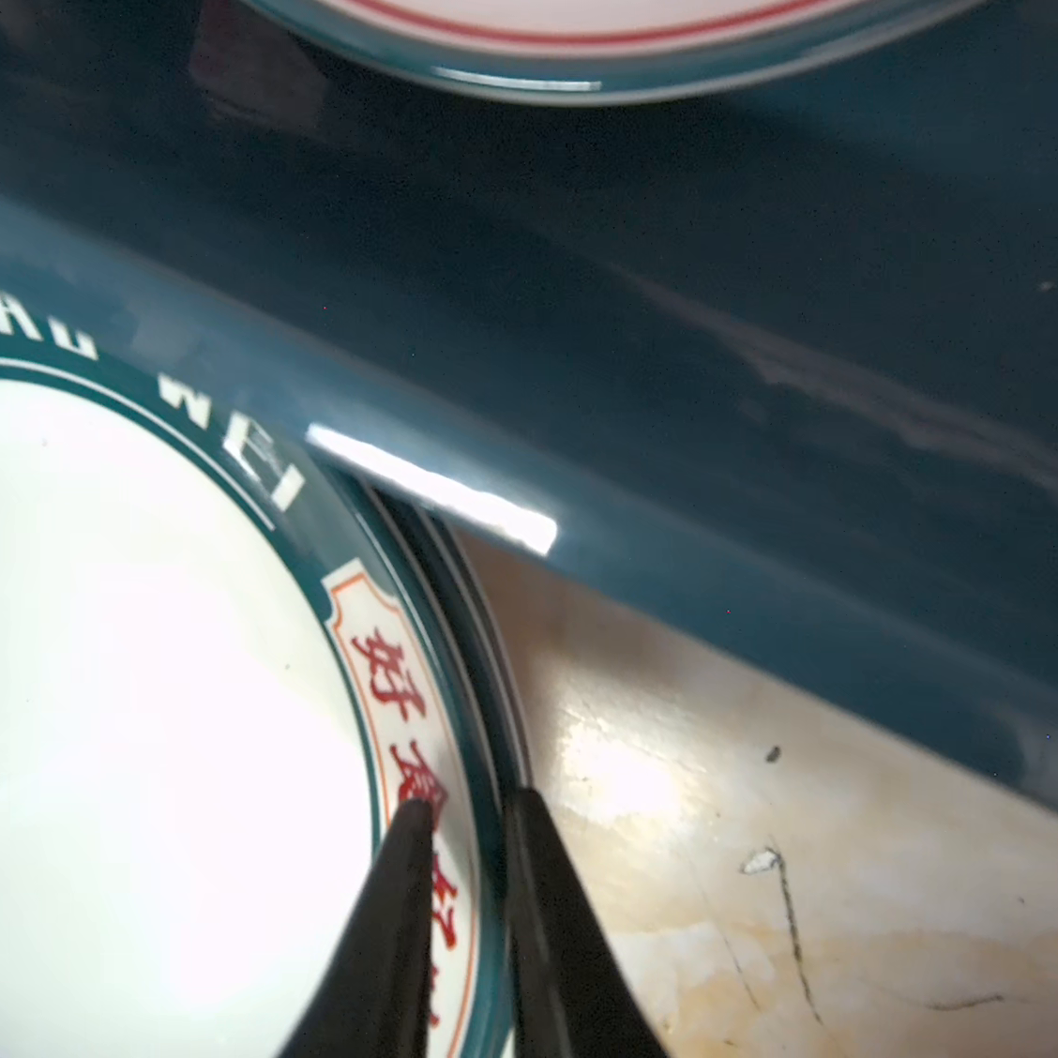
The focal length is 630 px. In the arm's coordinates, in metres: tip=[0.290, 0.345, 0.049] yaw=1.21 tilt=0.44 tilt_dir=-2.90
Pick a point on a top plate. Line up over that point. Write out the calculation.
Top plate: at (524, 16)
Going straight down, the gripper lands at: (463, 819)
Offset right in the image ≈ 0.009 m
Offset up in the image ≈ 0.103 m
Image right, in the arm's axes = (cos(yaw), sin(yaw)) = (cos(1.21), sin(1.21)) = (0.353, 0.936)
Image up, in the arm's axes = (-sin(yaw), cos(yaw)) = (-0.936, 0.353)
Move = offset right × image right + offset up × image up = 0.009 × (0.353, 0.936) + 0.103 × (-0.936, 0.353) = (-0.093, 0.045) m
Target = tip + move = (0.290, 0.345) + (-0.093, 0.045) = (0.197, 0.390) m
Distance to move = √((-0.093)² + 0.045²) = 0.103 m
Lined up before moving (within 0.02 m)? 0.103 ≥ 0.02, so no
